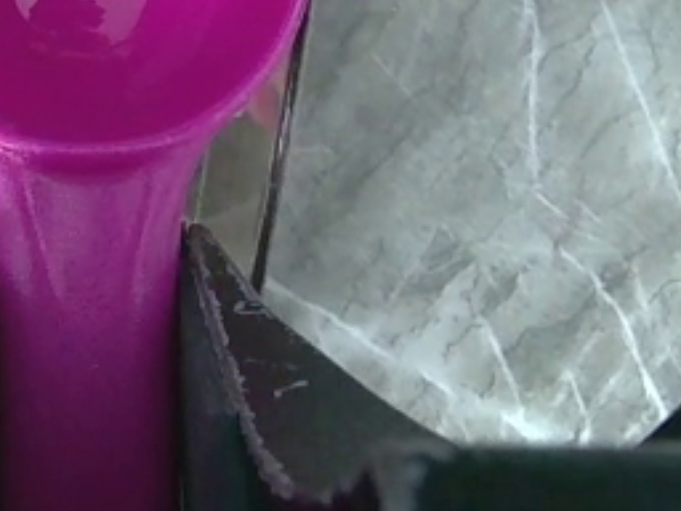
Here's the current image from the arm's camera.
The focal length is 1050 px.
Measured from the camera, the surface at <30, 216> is 5 inches away.
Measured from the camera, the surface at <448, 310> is 8 inches away.
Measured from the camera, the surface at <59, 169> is 4 inches away.
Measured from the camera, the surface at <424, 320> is 8 inches away.
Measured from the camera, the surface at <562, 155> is 8 inches away.
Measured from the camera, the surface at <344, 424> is 3 inches away.
